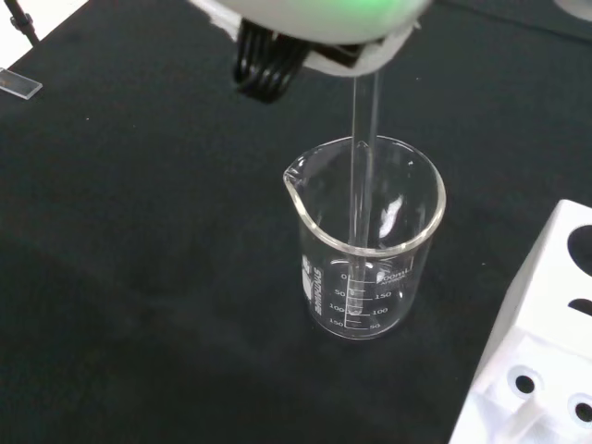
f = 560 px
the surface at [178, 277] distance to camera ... 34.4 cm
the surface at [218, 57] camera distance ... 46.3 cm
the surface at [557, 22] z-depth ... 47.5 cm
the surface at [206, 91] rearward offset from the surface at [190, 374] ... 13.1 cm
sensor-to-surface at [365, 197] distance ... 29.7 cm
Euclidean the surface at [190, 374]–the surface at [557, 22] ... 40.7 cm
